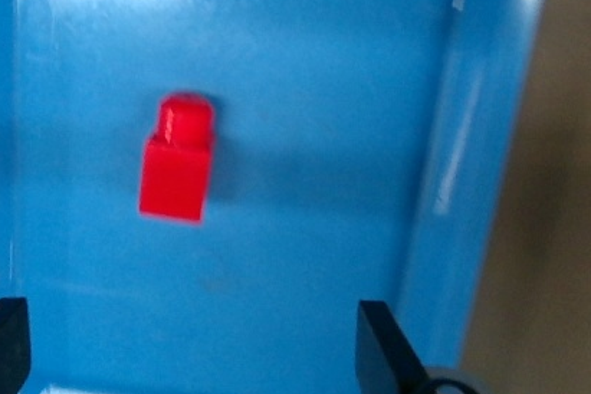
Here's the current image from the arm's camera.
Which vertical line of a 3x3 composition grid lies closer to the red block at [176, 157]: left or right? left
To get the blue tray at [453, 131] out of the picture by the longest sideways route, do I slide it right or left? left
